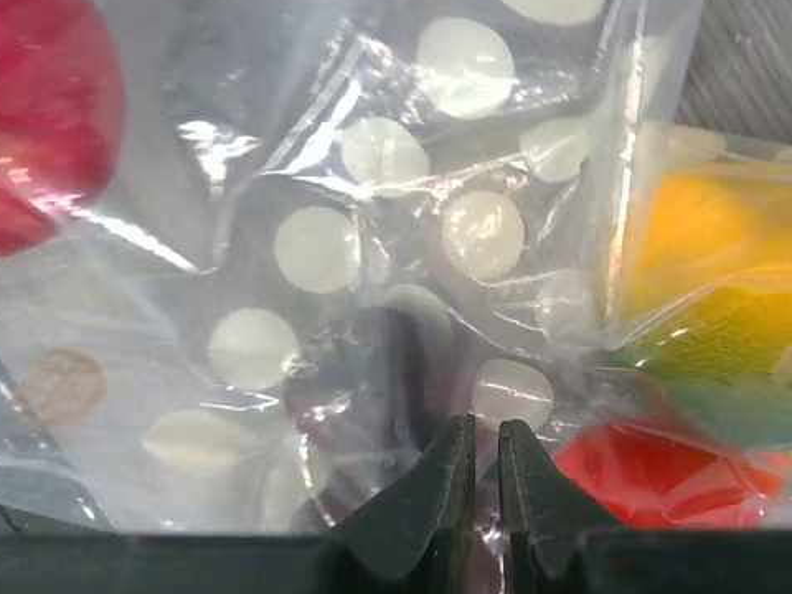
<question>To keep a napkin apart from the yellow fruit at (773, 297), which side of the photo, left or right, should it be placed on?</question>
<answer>left</answer>
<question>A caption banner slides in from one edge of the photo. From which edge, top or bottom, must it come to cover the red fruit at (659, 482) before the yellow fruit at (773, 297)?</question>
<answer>bottom</answer>
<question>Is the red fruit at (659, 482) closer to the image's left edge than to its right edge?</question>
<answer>no</answer>
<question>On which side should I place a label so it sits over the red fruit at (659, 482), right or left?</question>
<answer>right</answer>
